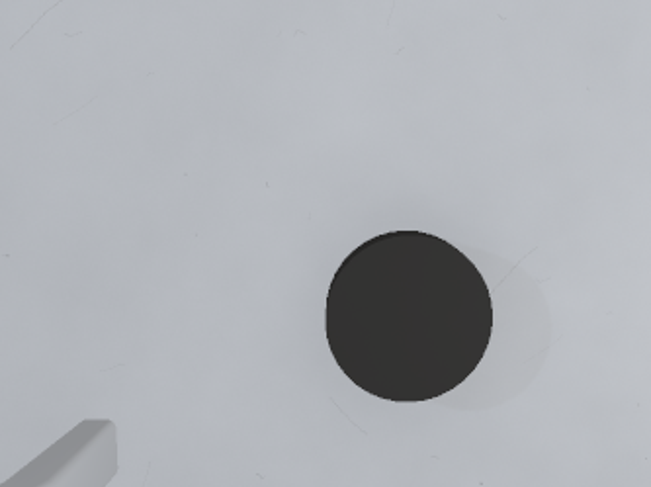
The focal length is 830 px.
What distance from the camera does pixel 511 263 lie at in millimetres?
285

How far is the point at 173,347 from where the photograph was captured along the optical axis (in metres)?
0.289

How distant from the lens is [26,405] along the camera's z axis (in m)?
0.292

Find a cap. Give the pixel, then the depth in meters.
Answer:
(407, 315), 0.270 meters

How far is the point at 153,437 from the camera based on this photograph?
11.52 inches

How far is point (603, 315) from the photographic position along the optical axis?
0.940ft

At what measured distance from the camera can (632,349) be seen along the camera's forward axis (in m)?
0.288

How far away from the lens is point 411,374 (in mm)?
272

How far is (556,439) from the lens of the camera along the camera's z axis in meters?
0.291
